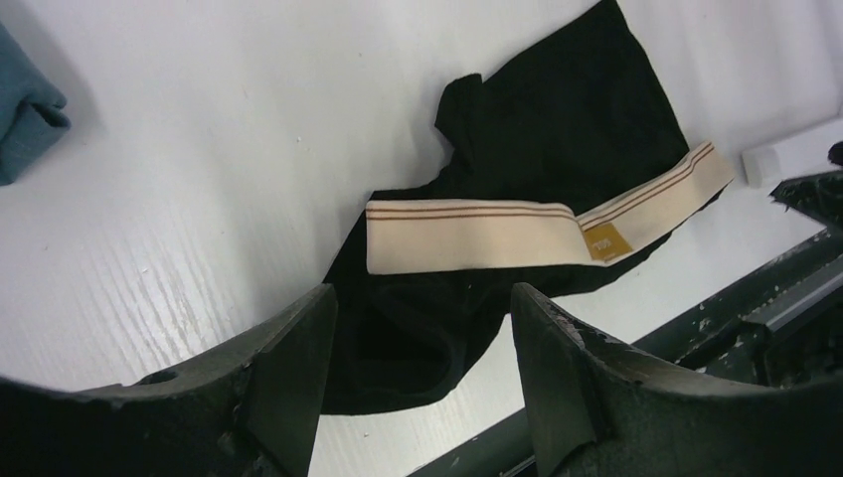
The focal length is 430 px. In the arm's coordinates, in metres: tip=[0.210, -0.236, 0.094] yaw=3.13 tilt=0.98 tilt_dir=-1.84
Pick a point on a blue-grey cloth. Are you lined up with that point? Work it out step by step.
Blue-grey cloth: at (33, 121)
Spot straight below the gripper: (387, 286)
Error right in the image ≈ -0.131 m
Error up in the image ≈ 0.063 m
Image right, in the arm's axes = (cos(yaw), sin(yaw)) = (cos(3.13), sin(3.13)) = (-1.000, 0.012)
Image up, in the arm's axes = (-sin(yaw), cos(yaw)) = (-0.012, -1.000)
Move = error right * image right + error up * image up = -0.131 * (-1.000, 0.012) + 0.063 * (-0.012, -1.000) = (0.130, -0.065) m
Target = tip + move = (0.210, -0.236) + (0.130, -0.065) = (0.340, -0.301) m
Length of the move = sqrt(0.130^2 + (-0.065)^2) = 0.145 m
Lined up (within 0.02 m)? 0.145 >= 0.02, so no
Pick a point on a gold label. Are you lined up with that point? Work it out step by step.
Gold label: at (606, 243)
Spot straight below the gripper: (387, 286)
Error right in the image ≈ 0.146 m
Error up in the image ≈ 0.022 m
Image right, in the arm's axes = (cos(yaw), sin(yaw)) = (cos(3.13), sin(3.13)) = (-1.000, 0.012)
Image up, in the arm's axes = (-sin(yaw), cos(yaw)) = (-0.012, -1.000)
Move = error right * image right + error up * image up = 0.146 * (-1.000, 0.012) + 0.022 * (-0.012, -1.000) = (-0.146, -0.020) m
Target = tip + move = (0.210, -0.236) + (-0.146, -0.020) = (0.064, -0.256) m
Length of the move = sqrt((-0.146)^2 + (-0.020)^2) = 0.147 m
Lined up (within 0.02 m)? 0.147 >= 0.02, so no
